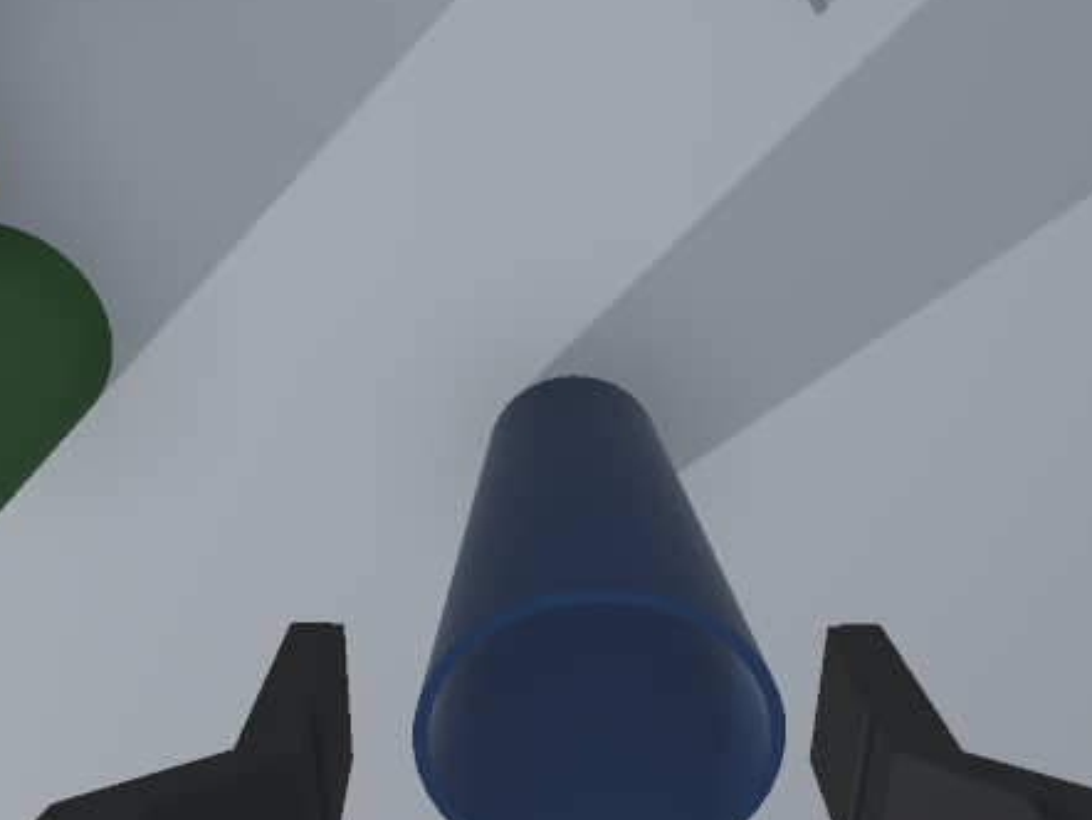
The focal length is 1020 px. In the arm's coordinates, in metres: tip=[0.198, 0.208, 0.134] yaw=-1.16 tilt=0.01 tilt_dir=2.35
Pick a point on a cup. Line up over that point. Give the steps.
Cup: pixel (591, 687)
Spot straight below the gripper: (554, 293)
Error right in the image ~ 0.008 m
Error up in the image ~ -0.079 m
Image right, in the arm's axes = (cos(yaw), sin(yaw)) = (cos(-1.16), sin(-1.16)) = (0.399, -0.917)
Image up, in the arm's axes = (-sin(yaw), cos(yaw)) = (0.917, 0.399)
Move = error right * image right + error up * image up = 0.008 * (0.399, -0.917) + (-0.079) * (0.917, 0.399) = (-0.069, -0.039) m
Target = tip + move = (0.198, 0.208) + (-0.069, -0.039) = (0.129, 0.169) m
Distance to move = sqrt((-0.069)**2 + (-0.039)**2) = 0.079 m
Lined up before the move (within 0.02 m)? 0.079 >= 0.02, so no
